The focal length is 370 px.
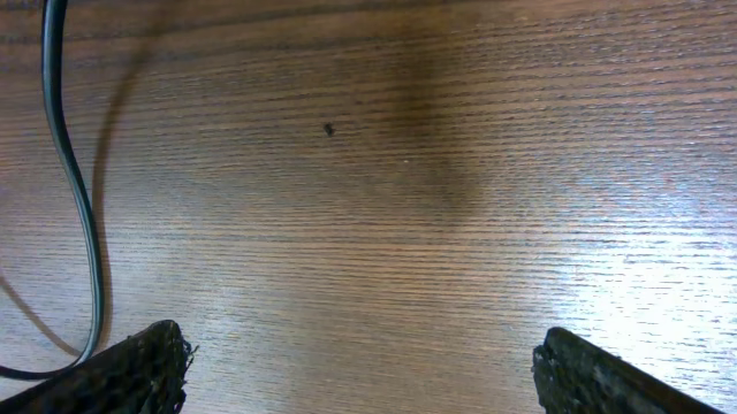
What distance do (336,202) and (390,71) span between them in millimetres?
49

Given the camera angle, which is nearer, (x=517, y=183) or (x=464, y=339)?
(x=517, y=183)

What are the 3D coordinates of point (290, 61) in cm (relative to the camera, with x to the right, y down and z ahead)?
(-2.5, -4.8, 12.3)

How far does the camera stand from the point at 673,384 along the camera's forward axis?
133 mm

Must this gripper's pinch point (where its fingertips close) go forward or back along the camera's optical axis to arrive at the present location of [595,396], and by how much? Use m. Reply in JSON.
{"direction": "back", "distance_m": 0.022}

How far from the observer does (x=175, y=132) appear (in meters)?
0.14

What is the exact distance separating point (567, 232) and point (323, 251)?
0.284ft

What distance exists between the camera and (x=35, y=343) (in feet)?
0.68

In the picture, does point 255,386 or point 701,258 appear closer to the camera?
point 701,258

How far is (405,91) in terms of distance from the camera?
118 millimetres

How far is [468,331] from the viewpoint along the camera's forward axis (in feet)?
0.47

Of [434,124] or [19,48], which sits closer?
[434,124]

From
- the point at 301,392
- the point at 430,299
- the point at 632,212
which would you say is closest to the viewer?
the point at 632,212

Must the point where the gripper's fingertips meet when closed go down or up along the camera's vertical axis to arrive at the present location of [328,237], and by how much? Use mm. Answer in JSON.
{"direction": "up", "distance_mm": 23}

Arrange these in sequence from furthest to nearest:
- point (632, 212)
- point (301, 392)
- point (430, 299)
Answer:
point (301, 392), point (430, 299), point (632, 212)

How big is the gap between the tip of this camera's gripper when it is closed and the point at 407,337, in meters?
0.06

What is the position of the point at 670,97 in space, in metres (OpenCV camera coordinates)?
(0.085, -0.030, 0.103)

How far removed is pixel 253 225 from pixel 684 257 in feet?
0.49

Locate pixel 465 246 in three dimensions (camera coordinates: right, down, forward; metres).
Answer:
(0.036, 0.015, 0.132)

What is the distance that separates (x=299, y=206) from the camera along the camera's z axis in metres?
0.14

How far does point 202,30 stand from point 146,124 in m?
0.04

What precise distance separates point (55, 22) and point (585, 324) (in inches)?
8.72

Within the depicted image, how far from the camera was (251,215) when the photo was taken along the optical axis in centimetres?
14.7

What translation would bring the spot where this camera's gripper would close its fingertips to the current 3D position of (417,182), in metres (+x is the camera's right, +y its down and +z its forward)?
(0.018, -0.043, 0.033)

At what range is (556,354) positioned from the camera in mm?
88

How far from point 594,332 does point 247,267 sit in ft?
0.44

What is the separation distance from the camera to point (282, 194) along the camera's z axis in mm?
141
